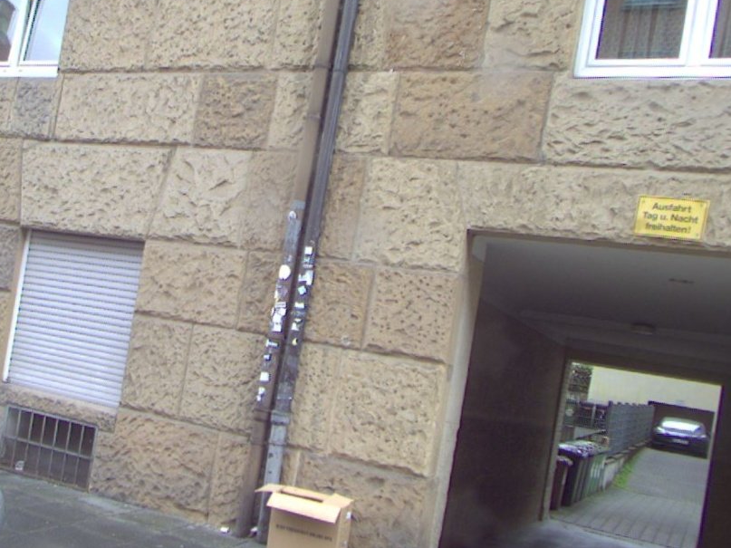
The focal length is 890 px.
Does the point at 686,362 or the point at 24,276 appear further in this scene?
the point at 686,362

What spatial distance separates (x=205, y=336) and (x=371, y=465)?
1.67m

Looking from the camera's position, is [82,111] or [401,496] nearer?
[401,496]

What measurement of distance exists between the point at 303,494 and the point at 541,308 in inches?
218

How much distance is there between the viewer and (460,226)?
647cm

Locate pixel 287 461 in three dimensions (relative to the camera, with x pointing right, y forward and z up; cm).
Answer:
(-58, 665, -135)

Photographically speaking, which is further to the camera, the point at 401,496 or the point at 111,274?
the point at 111,274

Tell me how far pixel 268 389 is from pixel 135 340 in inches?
55.4

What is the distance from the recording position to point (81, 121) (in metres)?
7.76

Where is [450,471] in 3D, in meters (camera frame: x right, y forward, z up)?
(0.62, 6.81, -1.42)

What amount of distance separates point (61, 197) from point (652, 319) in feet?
21.2

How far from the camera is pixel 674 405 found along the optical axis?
132 ft

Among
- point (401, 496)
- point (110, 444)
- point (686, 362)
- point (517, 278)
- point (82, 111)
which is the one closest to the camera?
point (401, 496)

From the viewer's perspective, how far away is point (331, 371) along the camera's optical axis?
663 centimetres

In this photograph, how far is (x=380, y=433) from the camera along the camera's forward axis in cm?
645

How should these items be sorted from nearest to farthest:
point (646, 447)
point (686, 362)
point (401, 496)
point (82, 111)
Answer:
point (401, 496) → point (82, 111) → point (686, 362) → point (646, 447)

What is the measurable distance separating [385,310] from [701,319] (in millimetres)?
4600

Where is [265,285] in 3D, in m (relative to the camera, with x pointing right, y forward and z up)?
(-0.78, 6.91, -0.09)

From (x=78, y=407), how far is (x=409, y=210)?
10.6ft

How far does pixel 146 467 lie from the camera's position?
705 centimetres

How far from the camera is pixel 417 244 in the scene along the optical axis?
6572mm

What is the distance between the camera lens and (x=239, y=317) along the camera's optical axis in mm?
6948

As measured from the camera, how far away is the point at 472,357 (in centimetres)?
701
